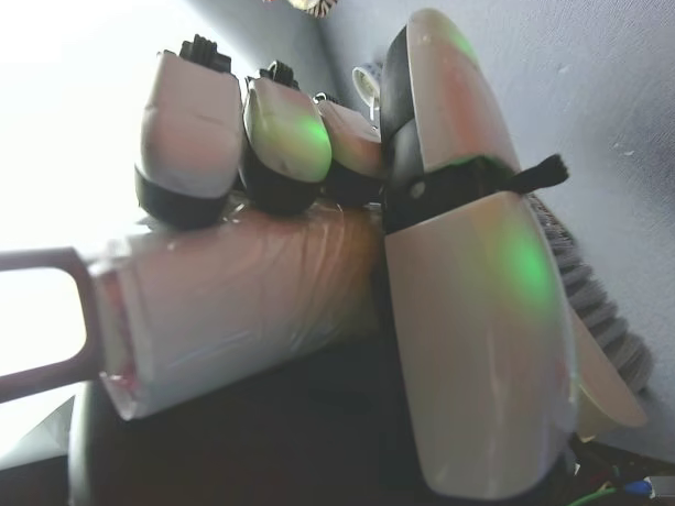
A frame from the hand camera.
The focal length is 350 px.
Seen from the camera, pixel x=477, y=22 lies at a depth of 25 cm.
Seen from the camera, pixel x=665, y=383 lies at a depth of 29 cm.
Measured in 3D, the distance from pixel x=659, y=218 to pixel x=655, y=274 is 5 cm.
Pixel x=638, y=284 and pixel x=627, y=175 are 10 cm apart.
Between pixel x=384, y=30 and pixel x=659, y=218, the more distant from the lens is pixel x=384, y=30.
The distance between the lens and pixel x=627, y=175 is 21 cm.
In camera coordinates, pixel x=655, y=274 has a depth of 23 cm.
